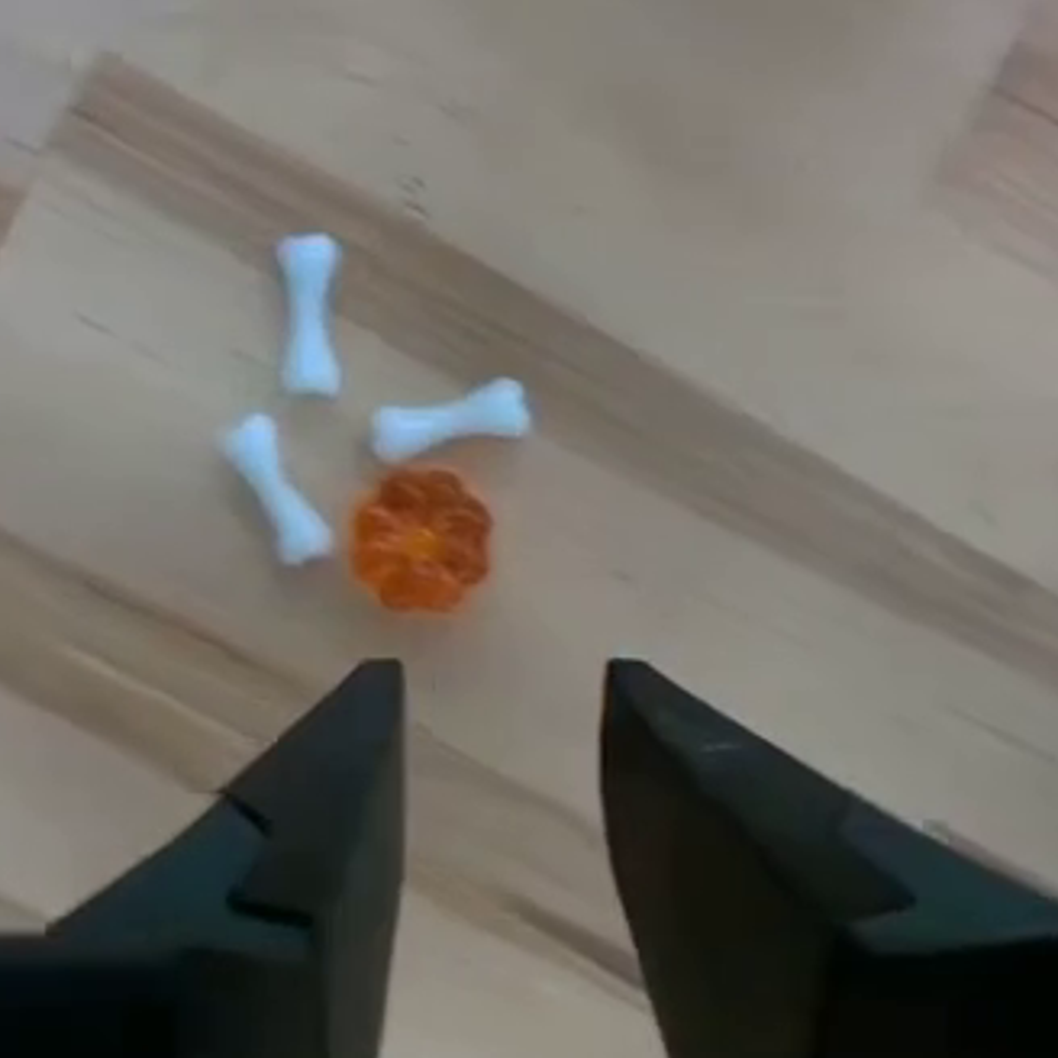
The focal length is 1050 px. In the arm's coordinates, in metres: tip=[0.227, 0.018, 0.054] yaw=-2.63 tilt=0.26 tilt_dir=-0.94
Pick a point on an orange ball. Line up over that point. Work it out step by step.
Orange ball: at (420, 517)
Where the gripper would land: (498, 613)
Gap right in the image: about -0.013 m
Gap up in the image: about 0.016 m
Image right, in the arm's axes = (cos(yaw), sin(yaw)) = (cos(-2.63), sin(-2.63)) = (-0.872, -0.490)
Image up, in the arm's axes = (-sin(yaw), cos(yaw)) = (0.490, -0.872)
Move = gap right * image right + gap up * image up = -0.013 * (-0.872, -0.490) + 0.016 * (0.490, -0.872) = (0.019, -0.008) m
New position = tip + move = (0.227, 0.018) + (0.019, -0.008) = (0.246, 0.010) m
Distance to move = sqrt(0.019^2 + (-0.008)^2) = 0.021 m
Lined up already (within 0.02 m)? 0.021 >= 0.02, so no
